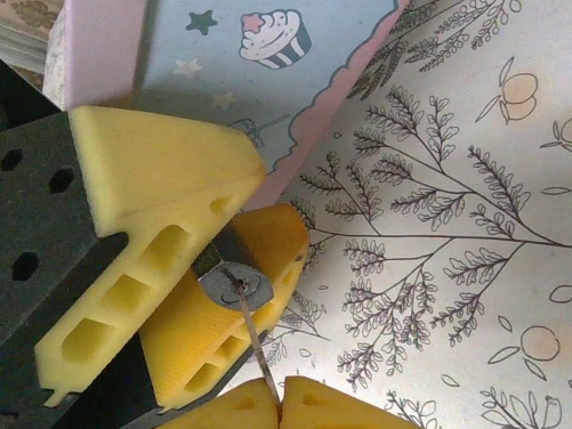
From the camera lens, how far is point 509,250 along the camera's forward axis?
12.2 cm

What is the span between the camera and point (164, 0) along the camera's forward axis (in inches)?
3.49

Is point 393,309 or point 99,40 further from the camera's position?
point 393,309

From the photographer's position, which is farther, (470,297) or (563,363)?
(470,297)

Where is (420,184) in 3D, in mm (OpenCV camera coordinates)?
(44, -10, 147)

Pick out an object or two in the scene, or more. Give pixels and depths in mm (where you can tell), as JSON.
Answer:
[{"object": "key", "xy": [257, 345]}, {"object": "padlock", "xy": [234, 283], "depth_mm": 108}]

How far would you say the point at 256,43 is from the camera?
0.104 meters

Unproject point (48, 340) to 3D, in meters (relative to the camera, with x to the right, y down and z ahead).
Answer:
(-0.042, 0.022, 0.076)

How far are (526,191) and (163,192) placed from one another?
0.315 ft

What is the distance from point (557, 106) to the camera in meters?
0.119

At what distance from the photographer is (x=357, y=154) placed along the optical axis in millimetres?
170

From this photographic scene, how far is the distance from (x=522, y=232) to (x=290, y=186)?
0.325ft

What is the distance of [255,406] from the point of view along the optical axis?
0.077 meters

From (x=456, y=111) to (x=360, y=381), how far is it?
0.095m

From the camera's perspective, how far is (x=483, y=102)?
0.444ft

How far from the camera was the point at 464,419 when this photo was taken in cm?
12.4

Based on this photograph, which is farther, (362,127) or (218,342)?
(362,127)

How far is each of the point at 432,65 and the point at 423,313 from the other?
81mm
